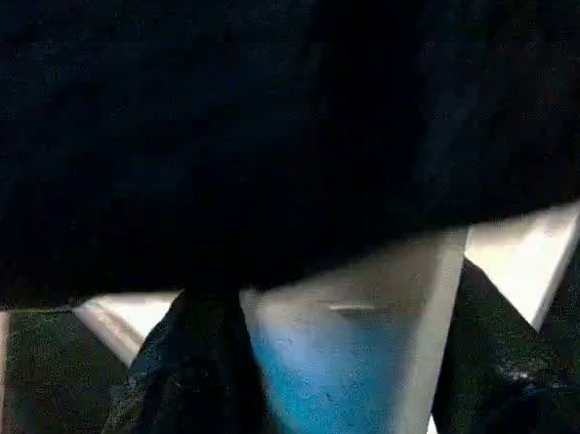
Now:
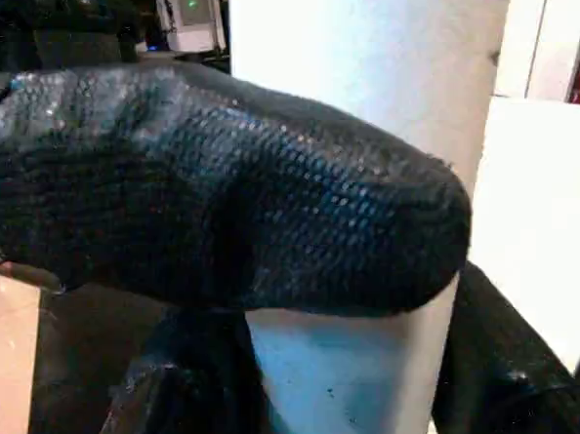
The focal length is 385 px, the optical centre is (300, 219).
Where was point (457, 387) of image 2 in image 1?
on the gripper
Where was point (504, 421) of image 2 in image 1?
on the gripper
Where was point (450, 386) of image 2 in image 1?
on the gripper
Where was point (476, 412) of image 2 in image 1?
on the gripper
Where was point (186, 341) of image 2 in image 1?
on the gripper
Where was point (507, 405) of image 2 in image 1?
on the gripper
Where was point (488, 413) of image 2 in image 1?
on the gripper
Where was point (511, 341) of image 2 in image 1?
on the gripper
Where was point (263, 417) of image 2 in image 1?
on the gripper
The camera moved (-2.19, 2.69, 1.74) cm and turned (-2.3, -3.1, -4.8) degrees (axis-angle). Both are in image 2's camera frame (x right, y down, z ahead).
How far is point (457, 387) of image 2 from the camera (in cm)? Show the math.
Same point in image 1: it moves with the camera, so can't triangulate
Estimated depth: about 7.2 cm
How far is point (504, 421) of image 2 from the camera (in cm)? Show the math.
Same point in image 1: it moves with the camera, so can't triangulate
Estimated depth: about 6.3 cm
